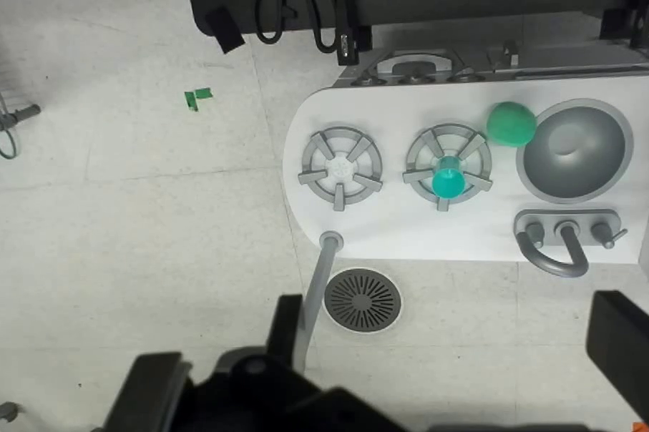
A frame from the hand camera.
Estimate the camera's range to the spoked burner.
[1] 182.5 cm [2] 397.3 cm [3] 83.8 cm [4] 864.8 cm
3
I'm about to grab the toy. How wide is it?
[1] 7.2 cm [2] 11.1 cm
1
How far is the sink from where the picture was taken?
[1] 19.9 cm [2] 80.9 cm [3] 40.1 cm
2
What's the camera depth reading for the toy?
[1] 49.1 cm [2] 76.2 cm [3] 118.2 cm
2
Find the real distance, not the image one, between the spoked burner at (418, 151) and the teal cup at (449, 181).
[1] 13.6 cm [2] 7.0 cm
2
What's the distance from my viewpoint to the teal cup?
[1] 81.9 cm [2] 57.6 cm [3] 116.5 cm
1
